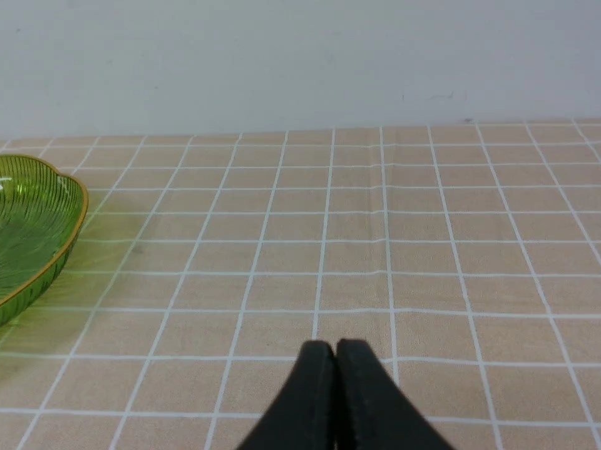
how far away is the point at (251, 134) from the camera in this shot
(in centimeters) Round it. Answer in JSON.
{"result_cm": 59}
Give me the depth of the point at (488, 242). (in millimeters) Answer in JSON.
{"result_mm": 400}
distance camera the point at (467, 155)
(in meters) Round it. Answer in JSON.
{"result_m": 0.52}
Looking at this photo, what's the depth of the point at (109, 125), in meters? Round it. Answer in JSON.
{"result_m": 0.59}
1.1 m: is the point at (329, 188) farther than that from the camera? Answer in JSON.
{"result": false}
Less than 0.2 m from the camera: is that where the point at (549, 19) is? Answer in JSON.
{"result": false}
